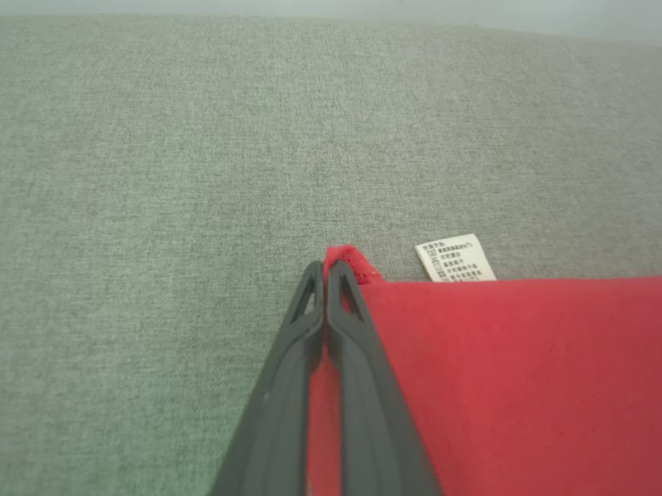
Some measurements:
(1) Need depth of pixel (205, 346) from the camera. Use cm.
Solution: 10.2 centimetres
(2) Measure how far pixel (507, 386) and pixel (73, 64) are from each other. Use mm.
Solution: 228 millimetres
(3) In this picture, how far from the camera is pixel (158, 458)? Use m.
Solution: 0.088 metres
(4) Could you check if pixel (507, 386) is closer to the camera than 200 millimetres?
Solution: yes
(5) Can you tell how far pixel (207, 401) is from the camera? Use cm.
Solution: 9.6 centimetres
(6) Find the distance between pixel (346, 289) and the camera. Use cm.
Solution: 9.5 centimetres
